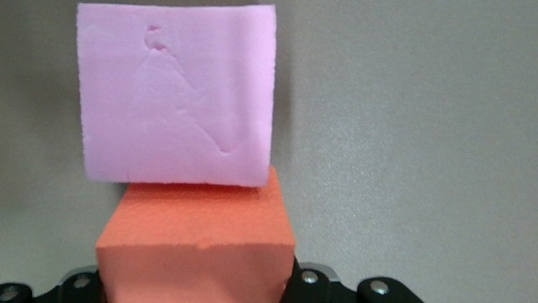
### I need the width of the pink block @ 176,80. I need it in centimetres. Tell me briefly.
The pink block @ 176,80 is approximately 6.4 cm in width.

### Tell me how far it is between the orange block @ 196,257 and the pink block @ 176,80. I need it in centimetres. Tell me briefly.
distance from the orange block @ 196,257 to the pink block @ 176,80 is roughly 5.5 cm

